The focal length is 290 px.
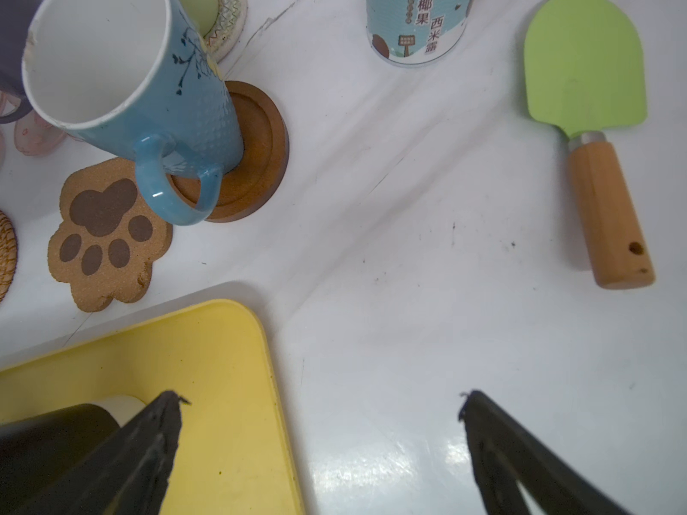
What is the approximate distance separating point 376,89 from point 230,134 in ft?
0.381

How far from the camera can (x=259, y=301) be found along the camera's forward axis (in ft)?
0.698

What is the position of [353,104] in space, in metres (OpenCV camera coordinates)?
(0.007, -0.112, 0.221)

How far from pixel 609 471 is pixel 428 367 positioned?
106mm

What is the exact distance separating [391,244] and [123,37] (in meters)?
0.202

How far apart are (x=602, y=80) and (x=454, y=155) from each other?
0.100 metres

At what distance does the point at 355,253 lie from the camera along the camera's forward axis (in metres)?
0.209

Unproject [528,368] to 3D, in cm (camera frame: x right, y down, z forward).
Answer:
(11.3, 6.3, 19.2)

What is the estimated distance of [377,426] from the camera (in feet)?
0.645

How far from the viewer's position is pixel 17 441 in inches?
5.24

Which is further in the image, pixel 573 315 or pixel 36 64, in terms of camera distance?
pixel 573 315

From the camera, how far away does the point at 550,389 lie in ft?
0.622

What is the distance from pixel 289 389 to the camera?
0.205 metres

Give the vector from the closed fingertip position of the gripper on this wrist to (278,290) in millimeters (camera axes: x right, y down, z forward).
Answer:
(-39, -23, 116)

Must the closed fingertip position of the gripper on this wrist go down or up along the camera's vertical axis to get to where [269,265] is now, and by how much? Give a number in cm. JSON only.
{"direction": "up", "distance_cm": 4.1}

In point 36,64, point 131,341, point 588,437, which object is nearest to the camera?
point 36,64

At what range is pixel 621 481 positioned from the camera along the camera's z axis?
0.598ft

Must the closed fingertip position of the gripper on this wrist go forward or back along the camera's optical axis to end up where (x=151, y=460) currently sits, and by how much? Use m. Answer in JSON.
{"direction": "back", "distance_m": 0.017}

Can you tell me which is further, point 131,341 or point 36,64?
point 131,341

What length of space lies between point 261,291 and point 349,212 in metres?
0.086

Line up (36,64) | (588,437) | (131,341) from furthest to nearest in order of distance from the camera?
(131,341)
(588,437)
(36,64)

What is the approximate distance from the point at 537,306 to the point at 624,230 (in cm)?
5.7

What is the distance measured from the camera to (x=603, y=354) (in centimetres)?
18.9

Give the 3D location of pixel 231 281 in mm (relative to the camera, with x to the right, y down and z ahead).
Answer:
(-88, 17, 217)

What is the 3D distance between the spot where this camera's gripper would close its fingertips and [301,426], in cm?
12.4

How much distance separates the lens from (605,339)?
18.9 cm

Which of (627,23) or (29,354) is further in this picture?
(29,354)
